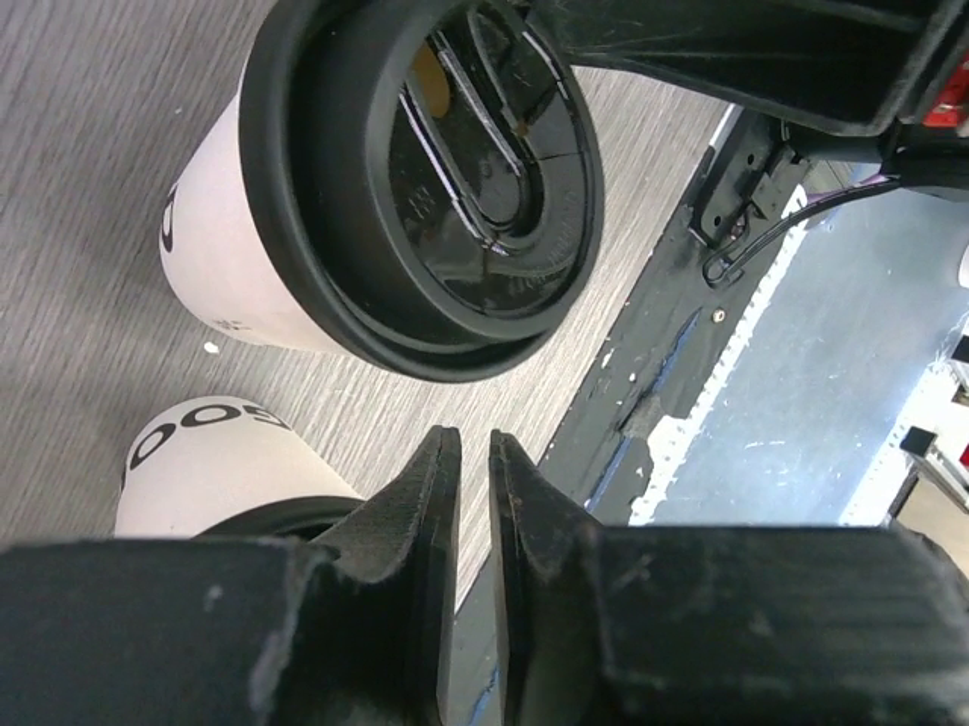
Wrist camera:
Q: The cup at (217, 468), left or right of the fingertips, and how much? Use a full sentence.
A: The TCP must translate sideways to align with the cup at (217, 468), by 2.9 in left.
